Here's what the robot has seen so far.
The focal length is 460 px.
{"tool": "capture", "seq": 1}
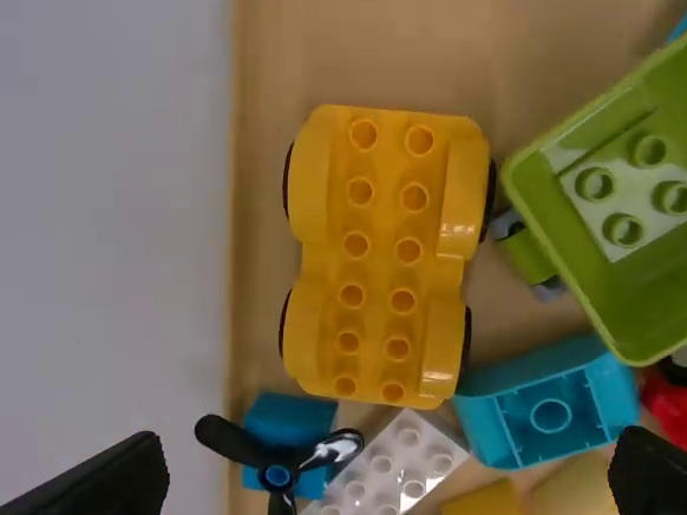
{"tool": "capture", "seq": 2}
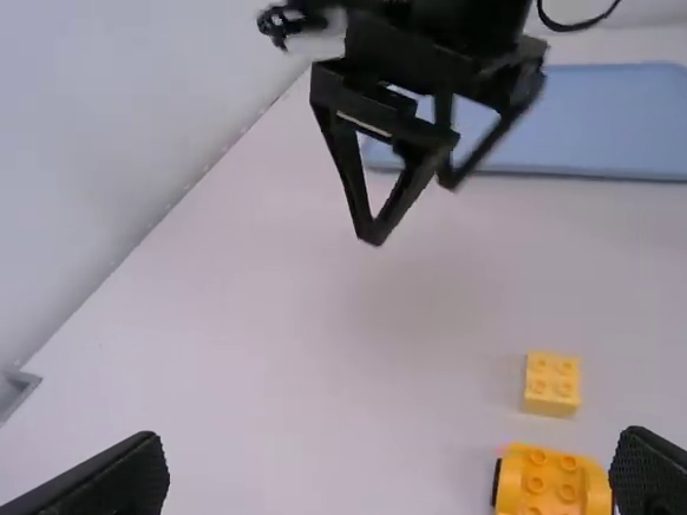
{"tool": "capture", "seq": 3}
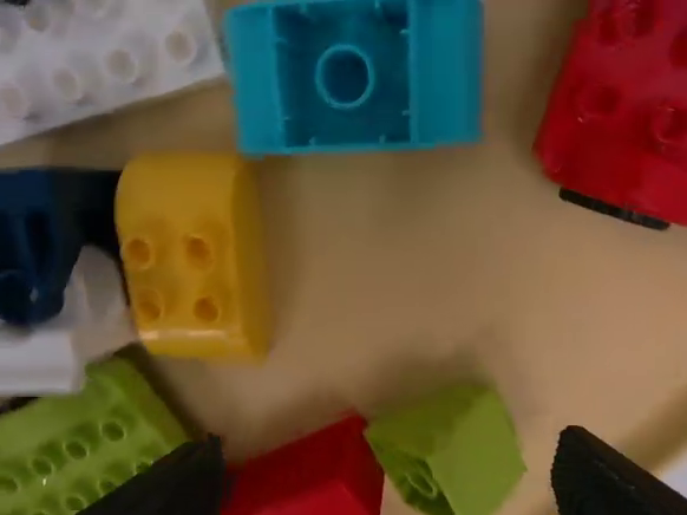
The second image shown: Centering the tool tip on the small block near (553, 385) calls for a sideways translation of 105 millimetres to the right.
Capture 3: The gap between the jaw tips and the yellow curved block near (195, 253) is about 73 millimetres.
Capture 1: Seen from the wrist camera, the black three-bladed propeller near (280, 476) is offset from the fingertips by 42 millimetres to the left.
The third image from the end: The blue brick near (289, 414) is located 95 millimetres from the end effector's fingertips.
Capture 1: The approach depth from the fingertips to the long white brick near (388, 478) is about 62 millimetres.
